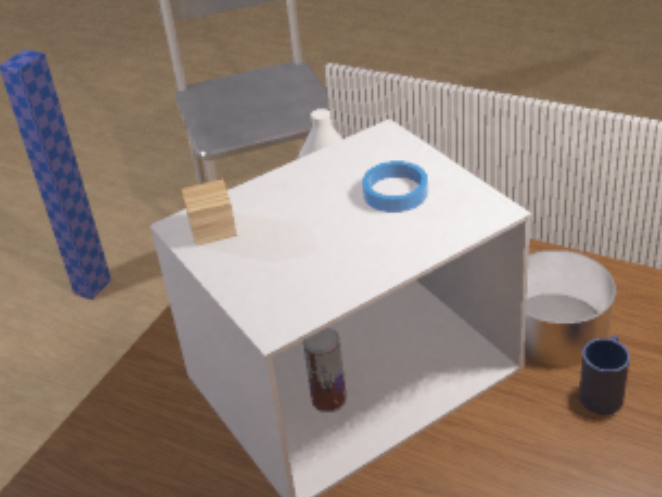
- the cube at 209,211 / the mug at 604,385 distance: 0.6m
- depth to the cube at 209,211: 1.3m
- d_depth(the pot at 565,298, the mug at 604,385): 0.2m
- lens-to-pixel 569,337 distance: 1.4m
- pixel 591,398 camera depth: 1.4m
